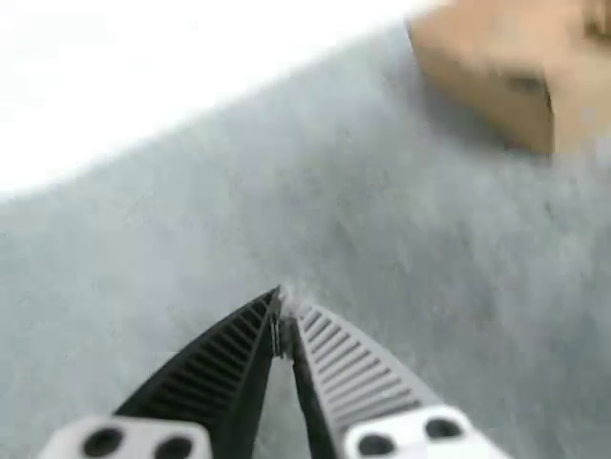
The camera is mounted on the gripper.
- Tell me which of the spot at (407,111) and the spot at (408,215) sits nearer to the lens.
= spot at (408,215)
- Could you estimate how much farther the spot at (160,65) is from the camera than the spot at (391,233) in cm? No need to be exact. Digits only.
= 20
- How far does the spot at (506,202) lie from the point of view of this shot in cm? No need to be exact. Digits only.
= 25
